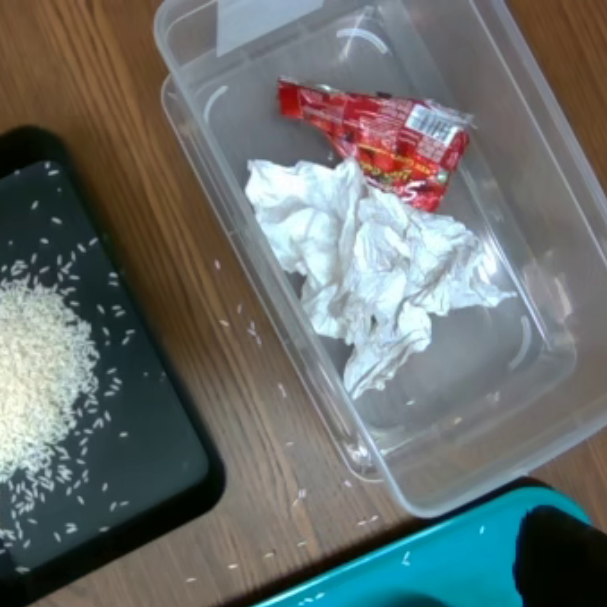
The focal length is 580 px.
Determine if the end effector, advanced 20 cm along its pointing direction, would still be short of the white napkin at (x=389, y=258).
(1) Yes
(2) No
(1)
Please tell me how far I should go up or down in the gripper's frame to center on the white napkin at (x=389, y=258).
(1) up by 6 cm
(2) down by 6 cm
(2)
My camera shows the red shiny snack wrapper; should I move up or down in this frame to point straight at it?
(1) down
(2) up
(2)
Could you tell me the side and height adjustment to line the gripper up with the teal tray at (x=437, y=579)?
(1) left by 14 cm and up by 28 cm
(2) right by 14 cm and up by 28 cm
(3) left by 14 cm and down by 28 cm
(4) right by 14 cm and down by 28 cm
(4)
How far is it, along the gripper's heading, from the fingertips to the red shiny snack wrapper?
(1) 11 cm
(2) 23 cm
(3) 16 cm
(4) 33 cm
(4)
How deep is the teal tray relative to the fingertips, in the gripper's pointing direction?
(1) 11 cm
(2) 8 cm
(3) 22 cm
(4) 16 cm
(3)
